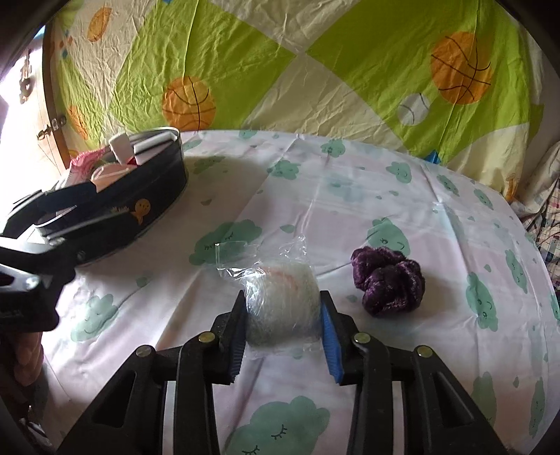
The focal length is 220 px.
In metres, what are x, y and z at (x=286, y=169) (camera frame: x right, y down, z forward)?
(0.006, -0.099, 0.286)

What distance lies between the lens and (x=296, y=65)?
28.4 centimetres

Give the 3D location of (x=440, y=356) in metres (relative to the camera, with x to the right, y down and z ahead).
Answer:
(0.114, 0.084, 0.107)

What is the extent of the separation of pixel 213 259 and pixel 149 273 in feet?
0.206

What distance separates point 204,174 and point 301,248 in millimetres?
193

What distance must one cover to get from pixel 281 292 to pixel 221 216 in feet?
0.451

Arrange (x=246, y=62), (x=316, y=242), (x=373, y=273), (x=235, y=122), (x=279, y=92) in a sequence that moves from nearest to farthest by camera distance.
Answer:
(x=373, y=273)
(x=316, y=242)
(x=246, y=62)
(x=279, y=92)
(x=235, y=122)

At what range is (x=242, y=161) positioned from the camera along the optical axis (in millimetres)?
310

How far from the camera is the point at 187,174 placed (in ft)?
0.919

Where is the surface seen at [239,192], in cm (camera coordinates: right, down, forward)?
(-5.0, -5.7, 24.6)

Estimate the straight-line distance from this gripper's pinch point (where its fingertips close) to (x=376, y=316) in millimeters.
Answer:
69

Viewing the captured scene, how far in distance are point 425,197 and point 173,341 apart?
325 millimetres

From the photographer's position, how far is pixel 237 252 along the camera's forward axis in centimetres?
18.1

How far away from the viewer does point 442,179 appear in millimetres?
287

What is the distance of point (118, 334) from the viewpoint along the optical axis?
0.122 metres

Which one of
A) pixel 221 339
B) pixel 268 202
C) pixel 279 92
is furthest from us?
pixel 279 92

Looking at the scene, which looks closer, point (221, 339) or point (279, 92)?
point (221, 339)

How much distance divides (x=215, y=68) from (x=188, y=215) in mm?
312

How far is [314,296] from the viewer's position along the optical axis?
0.351 ft

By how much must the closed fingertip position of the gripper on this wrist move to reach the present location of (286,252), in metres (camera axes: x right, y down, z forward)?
(0.002, -0.027, 0.048)

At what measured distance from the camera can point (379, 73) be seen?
10.22 inches

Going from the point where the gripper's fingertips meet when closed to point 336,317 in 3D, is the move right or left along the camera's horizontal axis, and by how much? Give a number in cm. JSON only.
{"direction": "right", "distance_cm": 2.3}

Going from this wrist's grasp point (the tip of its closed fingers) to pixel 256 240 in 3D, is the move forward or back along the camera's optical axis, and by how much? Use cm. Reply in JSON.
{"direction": "forward", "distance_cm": 6.1}

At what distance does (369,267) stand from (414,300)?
0.041m

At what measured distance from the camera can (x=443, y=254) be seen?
0.173 meters

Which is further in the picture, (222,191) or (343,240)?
(222,191)

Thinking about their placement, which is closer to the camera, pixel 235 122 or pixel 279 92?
pixel 279 92
